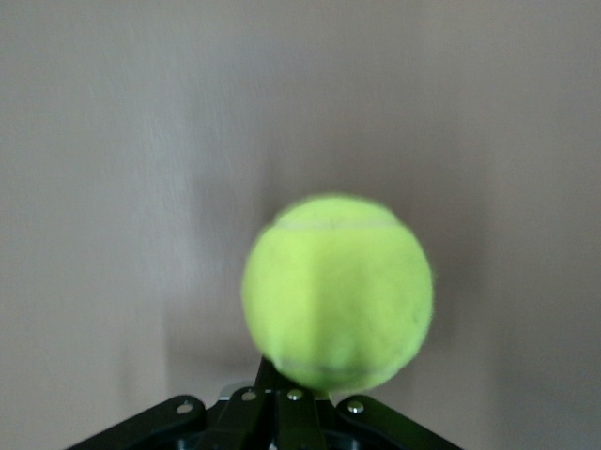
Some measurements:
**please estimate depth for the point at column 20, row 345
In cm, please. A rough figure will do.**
15 centimeters

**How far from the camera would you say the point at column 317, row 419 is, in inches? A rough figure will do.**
4 inches

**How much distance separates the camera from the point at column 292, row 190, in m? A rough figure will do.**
0.15 meters

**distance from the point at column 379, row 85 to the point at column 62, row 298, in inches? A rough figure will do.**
6 inches

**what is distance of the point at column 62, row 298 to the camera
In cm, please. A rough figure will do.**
15 centimeters

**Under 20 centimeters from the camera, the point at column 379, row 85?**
yes

